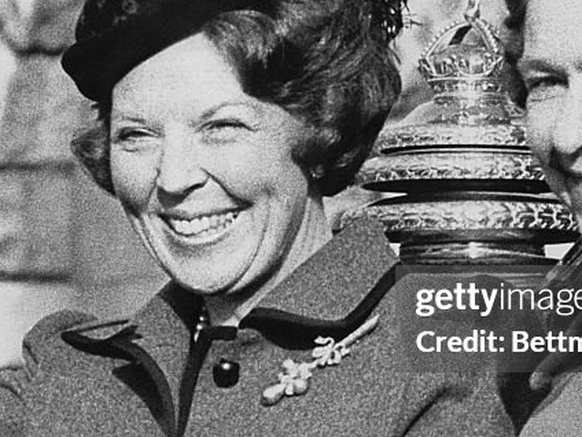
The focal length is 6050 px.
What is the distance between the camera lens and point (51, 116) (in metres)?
12.6

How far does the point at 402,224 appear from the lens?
6321mm

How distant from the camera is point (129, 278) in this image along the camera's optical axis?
1223cm

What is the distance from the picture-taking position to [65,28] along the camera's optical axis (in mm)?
12511

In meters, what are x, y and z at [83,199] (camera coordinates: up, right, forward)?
(0.04, -0.44, 12.72)

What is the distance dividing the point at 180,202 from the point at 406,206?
113 centimetres

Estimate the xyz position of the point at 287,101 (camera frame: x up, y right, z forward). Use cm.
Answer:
(10, 0, 529)

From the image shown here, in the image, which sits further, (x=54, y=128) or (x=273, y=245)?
(x=54, y=128)

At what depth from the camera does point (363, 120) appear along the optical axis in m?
5.42

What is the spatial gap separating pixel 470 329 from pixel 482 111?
1.10 meters

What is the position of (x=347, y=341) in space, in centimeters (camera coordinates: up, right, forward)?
(-11, 5, 527)

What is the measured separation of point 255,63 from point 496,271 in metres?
0.82

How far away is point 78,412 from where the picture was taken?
5.36m

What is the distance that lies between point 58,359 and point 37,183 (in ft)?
23.5

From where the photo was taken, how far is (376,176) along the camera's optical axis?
20.7 ft

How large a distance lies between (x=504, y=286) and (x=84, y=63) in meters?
0.53

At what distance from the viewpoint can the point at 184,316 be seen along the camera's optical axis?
5.43 metres

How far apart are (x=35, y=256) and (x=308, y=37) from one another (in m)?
7.30

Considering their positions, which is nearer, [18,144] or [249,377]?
[249,377]

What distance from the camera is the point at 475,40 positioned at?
647 centimetres

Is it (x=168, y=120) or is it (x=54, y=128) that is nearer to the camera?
(x=168, y=120)
